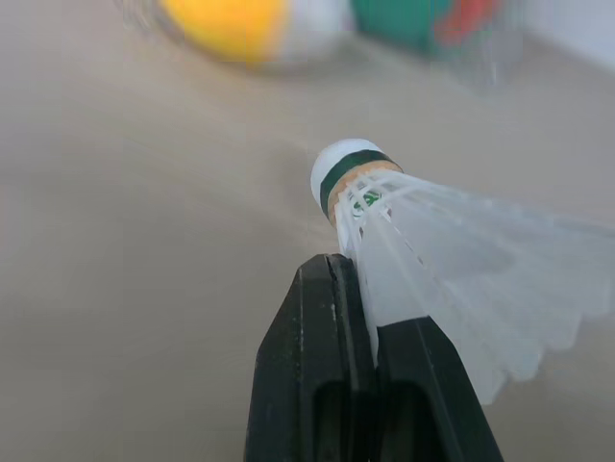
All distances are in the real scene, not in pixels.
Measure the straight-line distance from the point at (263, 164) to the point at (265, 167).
3mm.
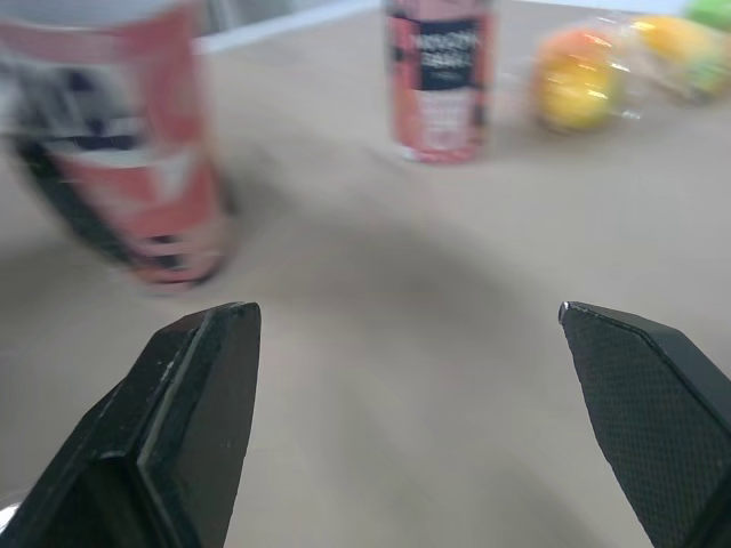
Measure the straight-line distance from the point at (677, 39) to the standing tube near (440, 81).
248mm.
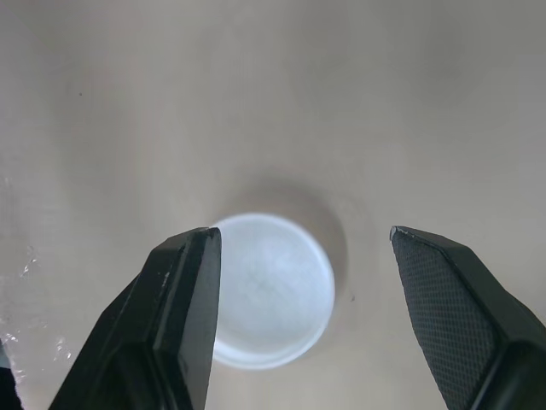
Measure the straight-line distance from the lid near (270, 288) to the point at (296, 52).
95mm.
